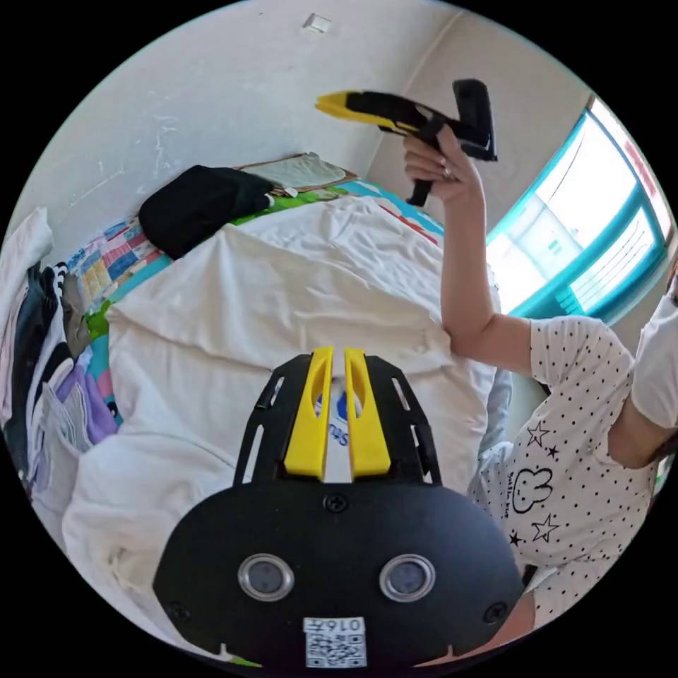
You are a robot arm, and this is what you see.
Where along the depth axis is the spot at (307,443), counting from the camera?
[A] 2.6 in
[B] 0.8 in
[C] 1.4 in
A
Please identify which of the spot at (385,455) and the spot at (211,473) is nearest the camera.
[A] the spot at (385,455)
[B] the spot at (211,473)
A
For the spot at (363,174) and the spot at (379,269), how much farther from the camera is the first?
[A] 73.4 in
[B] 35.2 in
B
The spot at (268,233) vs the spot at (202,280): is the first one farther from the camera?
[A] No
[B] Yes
B
